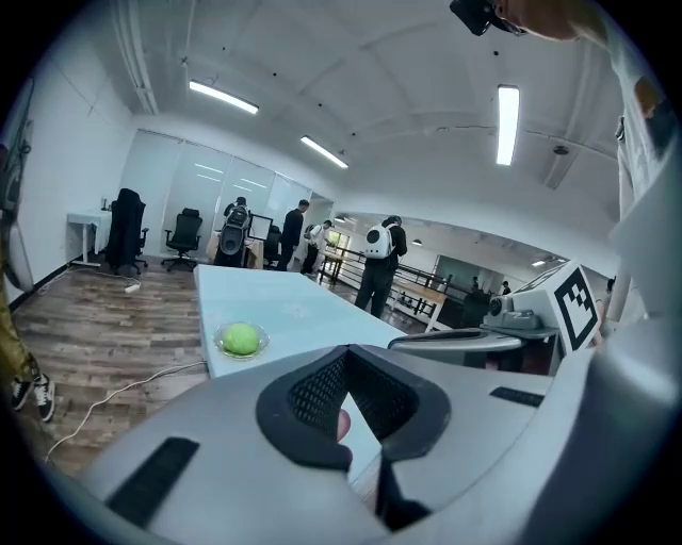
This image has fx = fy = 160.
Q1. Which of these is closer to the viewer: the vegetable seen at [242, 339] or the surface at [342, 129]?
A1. The vegetable seen at [242, 339].

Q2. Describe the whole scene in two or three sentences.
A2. A gripper with dark textured jaws is held over a pale table, where a round item sits in a clear dish. Behind it is a bright indoor workspace with wood-look flooring, office chairs, desks and long ceiling lights. Several people are standing around the room, some of them wearing backpacks.

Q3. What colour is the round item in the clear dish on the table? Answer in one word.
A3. Green

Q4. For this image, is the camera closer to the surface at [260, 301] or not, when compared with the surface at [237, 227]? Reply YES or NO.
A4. YES.

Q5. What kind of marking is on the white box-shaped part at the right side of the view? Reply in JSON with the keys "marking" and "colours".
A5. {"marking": "square fiducial marker", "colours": ["black", "white"]}

